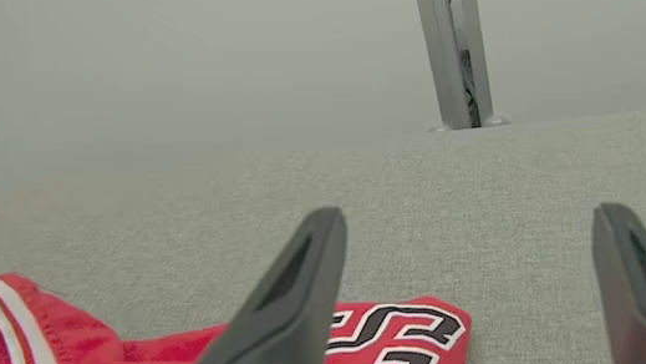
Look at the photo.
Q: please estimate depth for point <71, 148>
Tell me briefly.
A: Close to 911 mm.
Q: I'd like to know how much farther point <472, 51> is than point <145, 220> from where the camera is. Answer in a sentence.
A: Point <472, 51> is 255 mm farther back.
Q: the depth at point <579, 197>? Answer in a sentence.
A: The camera is 333 mm from point <579, 197>.
